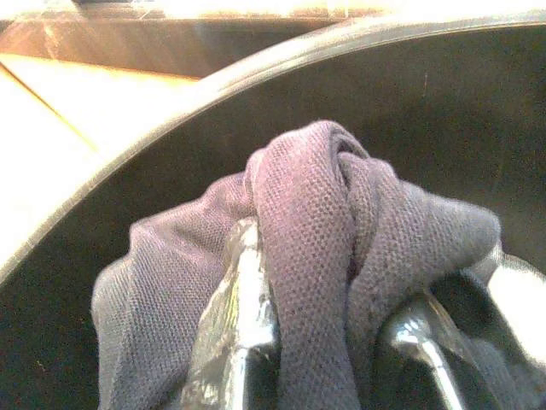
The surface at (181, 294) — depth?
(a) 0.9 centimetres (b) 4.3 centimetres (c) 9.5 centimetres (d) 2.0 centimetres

c

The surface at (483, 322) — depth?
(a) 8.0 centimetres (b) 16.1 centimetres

a

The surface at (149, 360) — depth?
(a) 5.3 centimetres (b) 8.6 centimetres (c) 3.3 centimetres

b

